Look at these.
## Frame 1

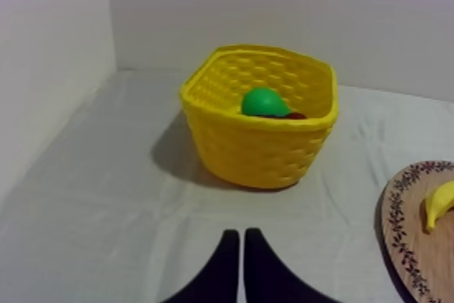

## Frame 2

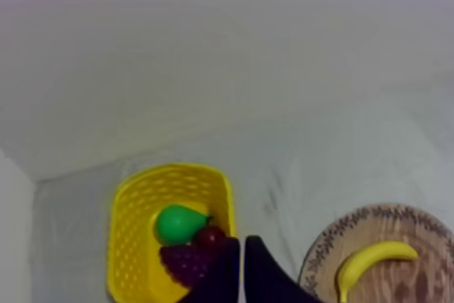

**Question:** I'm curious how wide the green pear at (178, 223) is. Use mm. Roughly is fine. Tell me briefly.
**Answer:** 82 mm wide.

